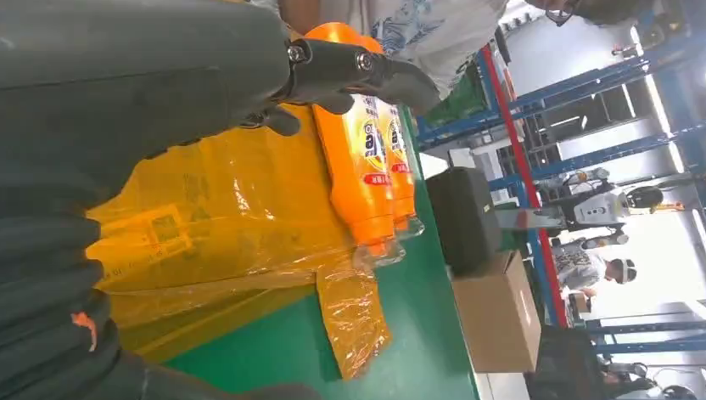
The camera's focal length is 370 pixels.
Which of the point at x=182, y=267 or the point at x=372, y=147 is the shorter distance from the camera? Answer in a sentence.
Between the point at x=372, y=147 and the point at x=182, y=267, the nearer to the camera turns out to be the point at x=182, y=267.
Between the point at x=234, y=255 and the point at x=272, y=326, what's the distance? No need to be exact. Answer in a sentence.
The distance from the point at x=234, y=255 to the point at x=272, y=326 is 3 inches.
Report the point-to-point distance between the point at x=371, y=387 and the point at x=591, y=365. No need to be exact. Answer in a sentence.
The actual distance between the point at x=371, y=387 and the point at x=591, y=365 is close to 59 inches.
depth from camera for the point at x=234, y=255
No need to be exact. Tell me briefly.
The camera depth at the point at x=234, y=255 is 12 inches.
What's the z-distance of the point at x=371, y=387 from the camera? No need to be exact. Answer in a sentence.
Seen from the camera, the point at x=371, y=387 lies at a depth of 17 inches.
